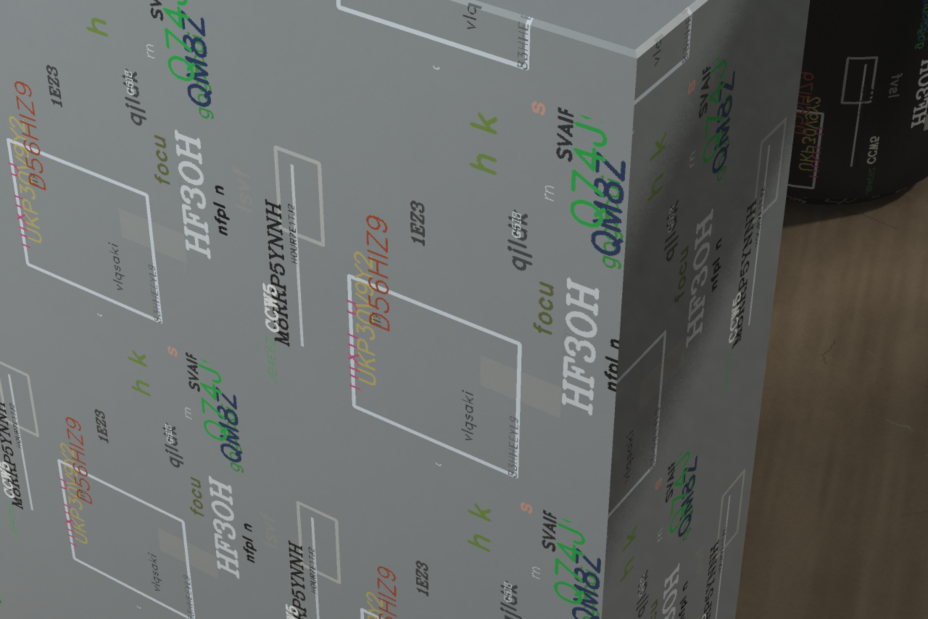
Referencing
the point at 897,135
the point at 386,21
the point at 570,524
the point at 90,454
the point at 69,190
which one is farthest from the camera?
the point at 897,135

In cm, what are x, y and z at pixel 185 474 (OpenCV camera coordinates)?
(-5.5, 3.3, 38.7)

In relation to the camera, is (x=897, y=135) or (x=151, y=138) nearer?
(x=151, y=138)

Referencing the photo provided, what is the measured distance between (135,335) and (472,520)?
0.255 ft

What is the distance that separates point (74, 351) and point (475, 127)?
126 millimetres

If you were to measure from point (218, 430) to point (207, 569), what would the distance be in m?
0.041

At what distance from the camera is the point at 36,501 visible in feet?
1.394

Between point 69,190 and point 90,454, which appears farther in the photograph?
point 90,454

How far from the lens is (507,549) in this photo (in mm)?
342

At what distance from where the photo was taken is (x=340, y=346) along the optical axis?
1.115ft

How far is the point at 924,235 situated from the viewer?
0.604 metres

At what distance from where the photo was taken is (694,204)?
0.309m

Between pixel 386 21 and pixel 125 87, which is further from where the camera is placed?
pixel 125 87

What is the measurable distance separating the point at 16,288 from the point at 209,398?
0.049 meters

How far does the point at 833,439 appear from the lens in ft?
1.723

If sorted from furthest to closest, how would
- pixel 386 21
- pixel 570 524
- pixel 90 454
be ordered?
pixel 90 454 > pixel 570 524 > pixel 386 21

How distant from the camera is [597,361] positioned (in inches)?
12.05

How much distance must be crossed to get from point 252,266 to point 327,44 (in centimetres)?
5.3

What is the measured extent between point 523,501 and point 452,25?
0.290ft

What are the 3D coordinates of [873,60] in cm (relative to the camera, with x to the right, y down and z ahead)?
(12.2, -7.4, 58.1)

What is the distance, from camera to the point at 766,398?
53.9cm

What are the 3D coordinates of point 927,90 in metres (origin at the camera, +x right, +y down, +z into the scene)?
(0.142, -0.067, 0.596)

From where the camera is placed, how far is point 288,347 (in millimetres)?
348
